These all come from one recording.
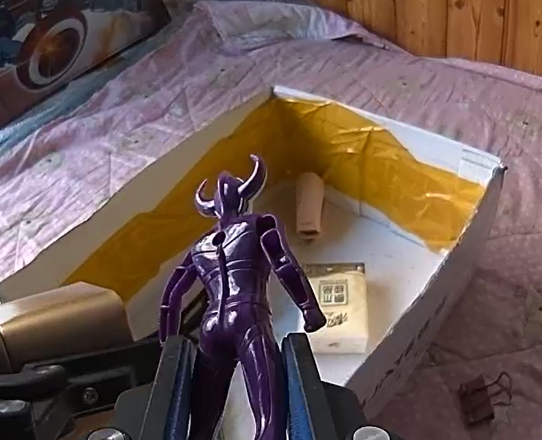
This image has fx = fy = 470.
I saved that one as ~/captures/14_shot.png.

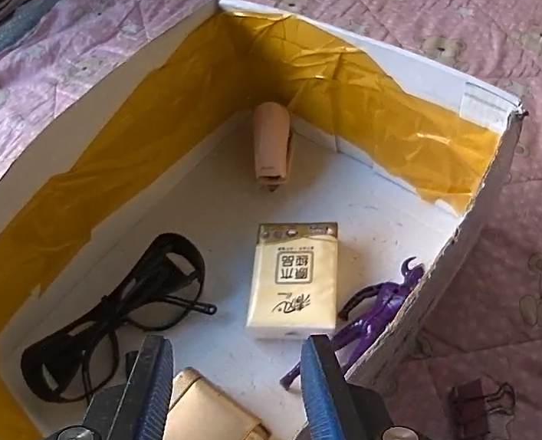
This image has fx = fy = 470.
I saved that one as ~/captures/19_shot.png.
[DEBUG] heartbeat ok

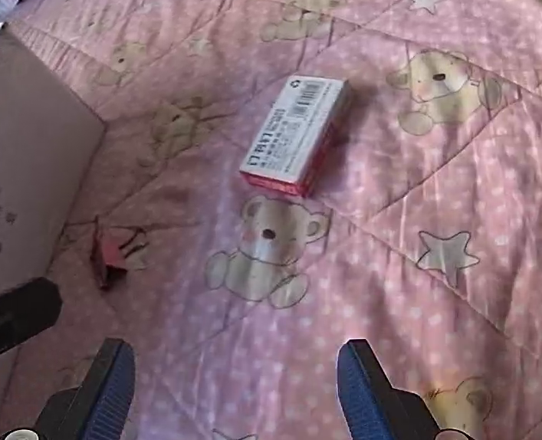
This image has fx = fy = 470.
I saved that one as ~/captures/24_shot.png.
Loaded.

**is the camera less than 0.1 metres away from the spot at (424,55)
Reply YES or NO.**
NO

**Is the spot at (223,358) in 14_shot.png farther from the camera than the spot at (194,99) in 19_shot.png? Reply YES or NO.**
NO

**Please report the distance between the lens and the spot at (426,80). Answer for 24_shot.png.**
0.25 metres

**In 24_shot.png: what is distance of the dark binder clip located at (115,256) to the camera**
0.27 metres

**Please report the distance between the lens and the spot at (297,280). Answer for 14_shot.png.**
0.13 metres

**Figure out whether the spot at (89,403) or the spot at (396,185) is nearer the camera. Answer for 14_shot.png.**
The spot at (89,403)

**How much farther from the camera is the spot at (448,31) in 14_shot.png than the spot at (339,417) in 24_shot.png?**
0.48 metres

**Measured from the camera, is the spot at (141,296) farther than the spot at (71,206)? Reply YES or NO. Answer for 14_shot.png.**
NO

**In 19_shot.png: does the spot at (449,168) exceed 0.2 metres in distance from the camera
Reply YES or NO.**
YES

